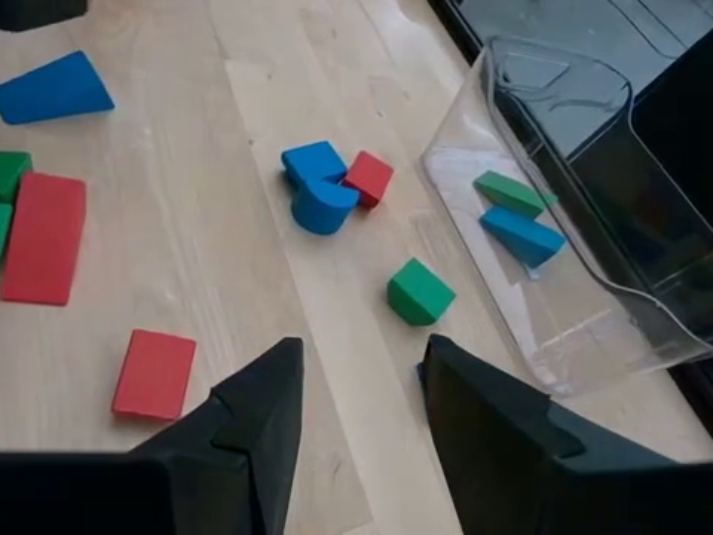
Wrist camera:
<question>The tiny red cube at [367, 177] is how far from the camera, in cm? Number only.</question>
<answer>34.7</answer>
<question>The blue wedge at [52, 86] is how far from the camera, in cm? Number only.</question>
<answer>27.9</answer>
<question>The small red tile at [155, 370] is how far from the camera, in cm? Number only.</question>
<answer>21.3</answer>
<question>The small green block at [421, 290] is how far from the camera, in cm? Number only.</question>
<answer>31.0</answer>
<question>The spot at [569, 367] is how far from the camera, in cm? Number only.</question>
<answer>33.8</answer>
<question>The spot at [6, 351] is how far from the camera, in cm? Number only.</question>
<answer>20.8</answer>
